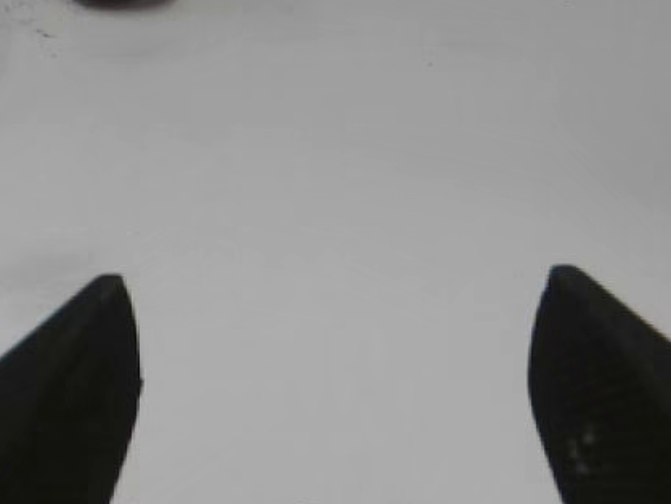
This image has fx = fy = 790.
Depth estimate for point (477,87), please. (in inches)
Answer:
about 18.0 in
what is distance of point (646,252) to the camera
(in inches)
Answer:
about 15.9 in
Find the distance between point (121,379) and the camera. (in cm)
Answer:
about 11.3 cm
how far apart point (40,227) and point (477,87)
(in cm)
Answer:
about 25.1 cm
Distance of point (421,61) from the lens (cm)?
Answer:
about 46.6 cm
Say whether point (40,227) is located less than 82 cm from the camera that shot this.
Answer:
yes
